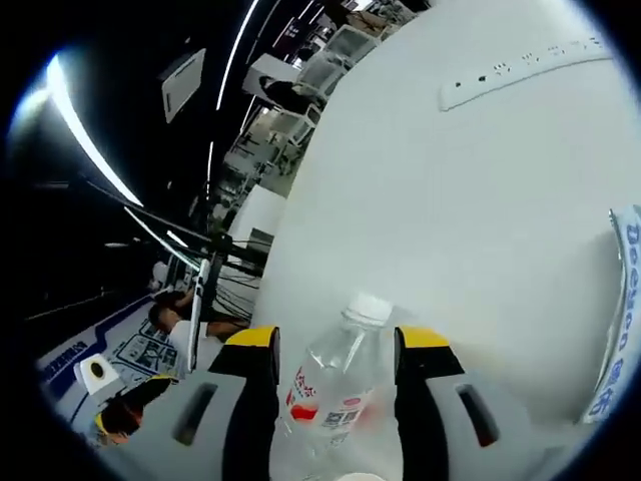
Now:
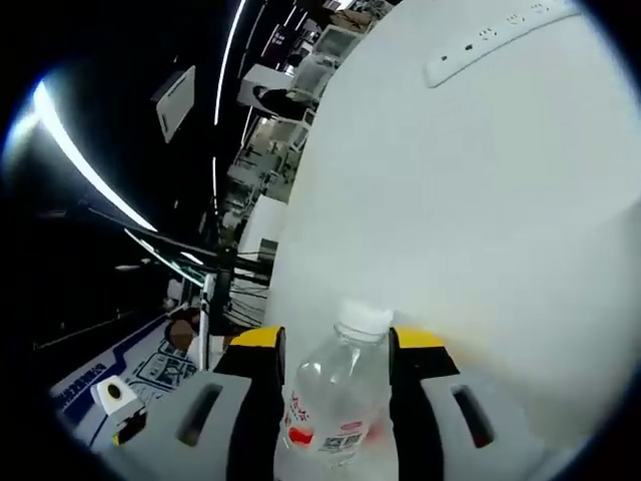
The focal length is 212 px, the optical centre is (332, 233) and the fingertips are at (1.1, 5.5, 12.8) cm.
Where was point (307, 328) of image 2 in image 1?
[304, 327]
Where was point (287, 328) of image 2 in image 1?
[281, 327]
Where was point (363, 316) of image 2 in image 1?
[368, 303]
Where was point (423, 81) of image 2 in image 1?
[435, 103]
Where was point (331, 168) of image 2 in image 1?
[336, 173]
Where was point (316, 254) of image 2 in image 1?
[316, 252]
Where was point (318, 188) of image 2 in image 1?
[322, 190]
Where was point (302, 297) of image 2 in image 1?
[299, 292]
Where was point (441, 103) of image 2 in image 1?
[452, 126]
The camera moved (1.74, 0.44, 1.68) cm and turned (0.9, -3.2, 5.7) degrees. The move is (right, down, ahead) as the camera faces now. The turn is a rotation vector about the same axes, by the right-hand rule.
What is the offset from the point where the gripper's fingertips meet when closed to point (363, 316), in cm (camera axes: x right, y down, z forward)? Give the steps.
Same point in image 1: (368, 303)
Lens distortion: small
With the camera's turn undone = (368, 303) rotated by (-0.9, 3.2, -5.7) degrees = (388, 303)
Shift in x = 388 − 363 = 25 px
Pixels from centre = 388 − 332 = 56 px
Depth = (focal length × move right − pixels from centre × move ahead) / shift = (212 × 1.74 − 56 × 1.68) / 25 = (368.88 − 94.08) / 25 = 274.8 / 25 = 11.0 cm
Right of the camera ≈ 1.7 cm
Down from the camera ≈ 4.6 cm
Offset = (right, down, depth) − fingertips = (1.7, 4.6, 11.0) − (1.1, 5.5, 12.8) = (0.6, -0.9, -1.8) cm
Between the fingers? yes
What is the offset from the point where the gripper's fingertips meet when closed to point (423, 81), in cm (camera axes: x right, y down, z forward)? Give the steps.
Same point in image 1: (435, 103)
Lens distortion: too large to triangulate
Estimated depth ≈ 16.9 cm
Right of the camera ≈ 9.8 cm
Down from the camera ≈ -16.5 cm
Offset = (right, down, depth) − fingertips = (9.8, -16.5, 16.9) − (1.1, 5.5, 12.8) = (8.7, -22.0, 4.1) cm
Between the fingers? no
